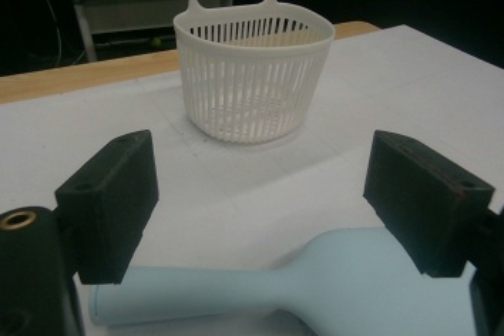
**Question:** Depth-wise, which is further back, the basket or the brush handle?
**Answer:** The basket

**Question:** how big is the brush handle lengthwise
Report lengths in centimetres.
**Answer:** 10 centimeters

